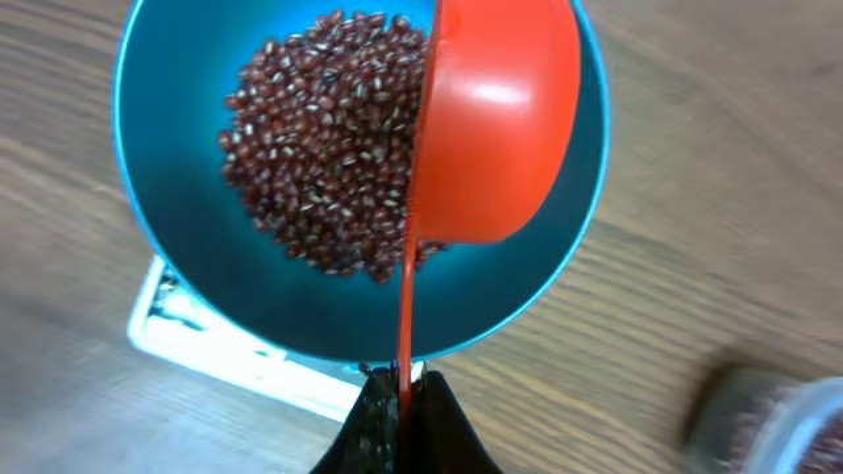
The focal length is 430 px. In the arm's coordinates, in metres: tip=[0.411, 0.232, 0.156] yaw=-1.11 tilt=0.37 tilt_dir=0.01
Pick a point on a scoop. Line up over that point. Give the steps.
Scoop: at (502, 79)
Going straight down, the gripper lands at: (380, 289)
Gap right in the picture ≈ 0.017 m
Gap up in the picture ≈ 0.068 m
Picture right, in the arm's axes = (cos(yaw), sin(yaw)) = (cos(-1.11), sin(-1.11)) = (0.445, -0.896)
Picture up, in the arm's axes = (-sin(yaw), cos(yaw)) = (0.896, 0.445)
Move = gap right · picture right + gap up · picture up = 0.017 · (0.445, -0.896) + 0.068 · (0.896, 0.445) = (0.068, 0.015) m
New position = tip + move = (0.411, 0.232) + (0.068, 0.015) = (0.479, 0.247) m
Distance to move = √(0.068² + 0.015²) = 0.070 m
Already lined up (within 0.02 m)? 0.070 ≥ 0.02, so no
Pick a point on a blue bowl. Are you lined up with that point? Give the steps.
Blue bowl: at (323, 315)
Going straight down, the gripper lands at: (380, 289)
Gap right in the picture ≈ -0.025 m
Gap up in the picture ≈ -0.005 m
Picture right, in the arm's axes = (cos(yaw), sin(yaw)) = (cos(-1.11), sin(-1.11)) = (0.445, -0.896)
Picture up, in the arm's axes = (-sin(yaw), cos(yaw)) = (0.896, 0.445)
Move = gap right · picture right + gap up · picture up = -0.025 · (0.445, -0.896) + (-0.005) · (0.896, 0.445) = (-0.016, 0.020) m
New position = tip + move = (0.411, 0.232) + (-0.016, 0.020) = (0.395, 0.252) m
Distance to move = √((-0.016)² + 0.020²) = 0.026 m
Lined up (within 0.02 m)? 0.026 ≥ 0.02, so no
